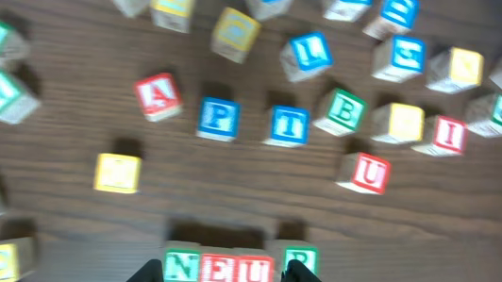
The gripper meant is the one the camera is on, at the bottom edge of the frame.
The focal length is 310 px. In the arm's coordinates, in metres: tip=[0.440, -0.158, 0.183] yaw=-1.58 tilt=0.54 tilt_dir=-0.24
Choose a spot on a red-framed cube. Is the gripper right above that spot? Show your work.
Red-framed cube: pixel (157, 91)
Spot straight below the gripper: (191, 220)
Offset right in the picture ≈ -0.032 m
Offset up in the picture ≈ 0.108 m
Picture right, in the arm's axes = (cos(yaw), sin(yaw)) = (cos(-1.58), sin(-1.58)) = (-0.009, -1.000)
Picture up, in the arm's axes = (-sin(yaw), cos(yaw)) = (1.000, -0.009)
Move = offset right × picture right + offset up × picture up = -0.032 × (-0.009, -1.000) + 0.108 × (1.000, -0.009) = (0.108, 0.031) m
New position = tip + move = (0.440, -0.158) + (0.108, 0.031) = (0.548, -0.127) m
Length of the move = √(0.108² + 0.031²) = 0.112 m
Lined up (within 0.02 m)? 0.112 ≥ 0.02, so no
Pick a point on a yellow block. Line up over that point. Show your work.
Yellow block: pixel (117, 174)
Spot straight below the gripper: (191, 220)
Offset right in the picture ≈ -0.061 m
Offset up in the picture ≈ 0.039 m
Picture right, in the arm's axes = (cos(yaw), sin(yaw)) = (cos(-1.58), sin(-1.58)) = (-0.009, -1.000)
Picture up, in the arm's axes = (-sin(yaw), cos(yaw)) = (1.000, -0.009)
Move = offset right × picture right + offset up × picture up = -0.061 × (-0.009, -1.000) + 0.039 × (1.000, -0.009) = (0.040, 0.061) m
New position = tip + move = (0.440, -0.158) + (0.040, 0.061) = (0.480, -0.097) m
Length of the move = √(0.040² + 0.061²) = 0.073 m
Lined up already (within 0.02 m)? 0.073 ≥ 0.02, so no
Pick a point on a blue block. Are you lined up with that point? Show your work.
Blue block: pixel (220, 111)
Spot straight below the gripper: (191, 220)
Offset right in the picture ≈ 0.020 m
Offset up in the picture ≈ 0.093 m
Picture right, in the arm's axes = (cos(yaw), sin(yaw)) = (cos(-1.58), sin(-1.58)) = (-0.009, -1.000)
Picture up, in the arm's axes = (-sin(yaw), cos(yaw)) = (1.000, -0.009)
Move = offset right × picture right + offset up × picture up = 0.020 × (-0.009, -1.000) + 0.093 × (1.000, -0.009) = (0.093, -0.021) m
New position = tip + move = (0.440, -0.158) + (0.093, -0.021) = (0.533, -0.179) m
Length of the move = √(0.093² + (-0.021)²) = 0.095 m
Lined up (within 0.02 m)? 0.095 ≥ 0.02, so no
